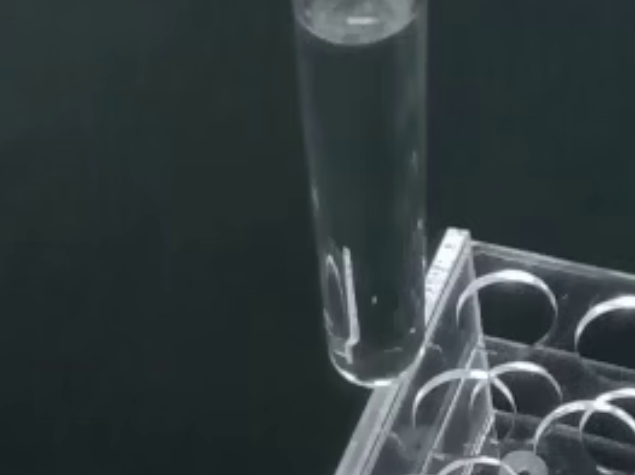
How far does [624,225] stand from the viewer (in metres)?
0.39

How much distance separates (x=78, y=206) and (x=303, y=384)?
96 millimetres

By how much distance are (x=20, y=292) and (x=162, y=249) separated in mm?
42

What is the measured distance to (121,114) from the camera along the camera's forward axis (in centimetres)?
44.8

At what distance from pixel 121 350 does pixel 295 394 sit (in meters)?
0.05

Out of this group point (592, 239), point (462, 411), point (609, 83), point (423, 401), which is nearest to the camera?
point (423, 401)

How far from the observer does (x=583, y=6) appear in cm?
44.5

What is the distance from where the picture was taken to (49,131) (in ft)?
1.47

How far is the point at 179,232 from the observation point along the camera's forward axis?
41.6 centimetres

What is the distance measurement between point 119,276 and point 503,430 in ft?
0.39

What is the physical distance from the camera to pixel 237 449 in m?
0.37

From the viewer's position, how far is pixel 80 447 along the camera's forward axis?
37.5cm

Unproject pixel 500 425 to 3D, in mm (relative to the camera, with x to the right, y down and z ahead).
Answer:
(44, 45, 355)

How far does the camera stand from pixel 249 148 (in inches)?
16.99

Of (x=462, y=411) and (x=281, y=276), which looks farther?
(x=281, y=276)

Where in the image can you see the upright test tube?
[363, 165]

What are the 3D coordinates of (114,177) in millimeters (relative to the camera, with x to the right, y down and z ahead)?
(-60, -18, 433)

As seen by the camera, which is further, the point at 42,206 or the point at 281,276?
the point at 42,206
